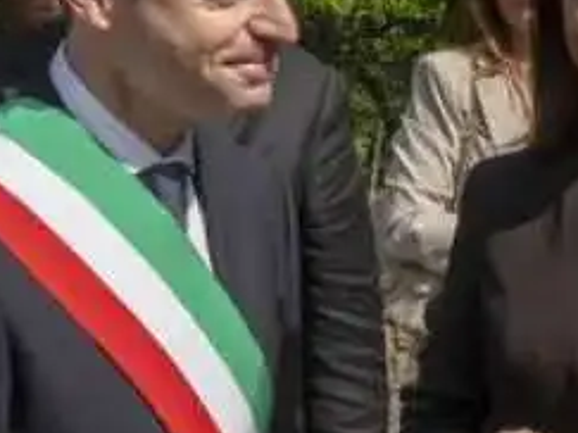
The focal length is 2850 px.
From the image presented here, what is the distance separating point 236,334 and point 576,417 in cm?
90

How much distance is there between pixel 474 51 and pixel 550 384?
85.5 inches

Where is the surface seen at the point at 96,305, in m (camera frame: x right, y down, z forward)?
(-0.20, 0.09, 2.99)

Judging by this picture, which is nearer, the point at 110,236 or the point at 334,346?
the point at 110,236

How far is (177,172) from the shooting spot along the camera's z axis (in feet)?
11.0

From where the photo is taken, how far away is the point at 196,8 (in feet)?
10.5

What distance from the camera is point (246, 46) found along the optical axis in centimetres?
322

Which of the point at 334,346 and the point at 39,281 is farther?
the point at 334,346

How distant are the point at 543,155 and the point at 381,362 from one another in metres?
0.99

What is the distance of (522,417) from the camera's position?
159 inches

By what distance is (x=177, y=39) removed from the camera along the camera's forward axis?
3182 millimetres

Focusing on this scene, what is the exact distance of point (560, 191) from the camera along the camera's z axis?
4121 mm

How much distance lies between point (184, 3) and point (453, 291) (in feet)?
3.70

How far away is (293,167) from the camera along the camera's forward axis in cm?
508

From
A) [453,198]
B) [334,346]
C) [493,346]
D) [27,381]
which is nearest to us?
[27,381]

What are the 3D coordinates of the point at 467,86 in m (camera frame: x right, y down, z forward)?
(0.38, -0.27, 5.98)

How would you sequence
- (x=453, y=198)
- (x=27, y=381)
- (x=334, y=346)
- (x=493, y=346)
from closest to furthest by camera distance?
(x=27, y=381) → (x=493, y=346) → (x=334, y=346) → (x=453, y=198)

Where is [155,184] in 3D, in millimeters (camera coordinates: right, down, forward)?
(-155, -38, 3331)

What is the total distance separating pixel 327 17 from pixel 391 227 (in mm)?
1880

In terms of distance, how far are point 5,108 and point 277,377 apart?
56.0 inches

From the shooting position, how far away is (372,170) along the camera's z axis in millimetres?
7949

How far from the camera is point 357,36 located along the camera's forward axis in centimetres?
784
